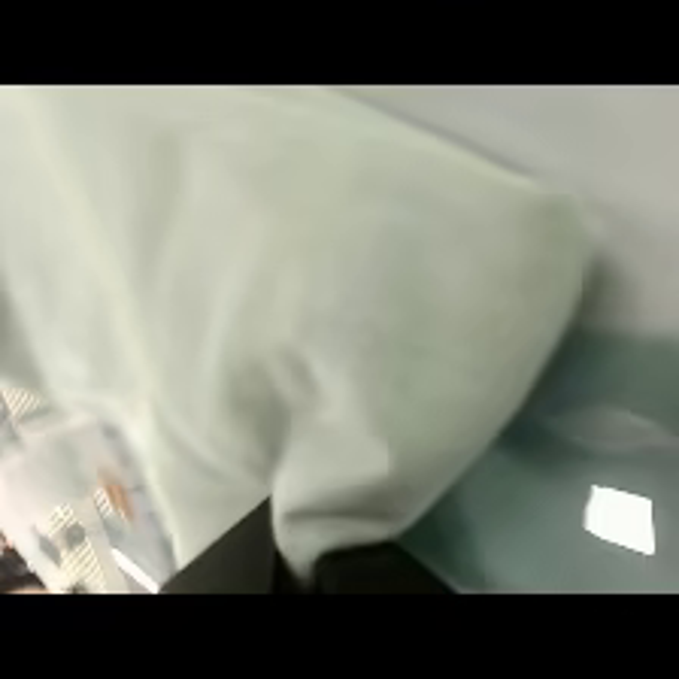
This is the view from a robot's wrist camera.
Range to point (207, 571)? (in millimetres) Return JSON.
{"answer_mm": 139}
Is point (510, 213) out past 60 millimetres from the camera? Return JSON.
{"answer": true}
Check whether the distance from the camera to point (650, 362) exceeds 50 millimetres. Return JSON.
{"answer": true}
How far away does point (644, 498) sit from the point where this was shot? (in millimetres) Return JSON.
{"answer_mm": 134}
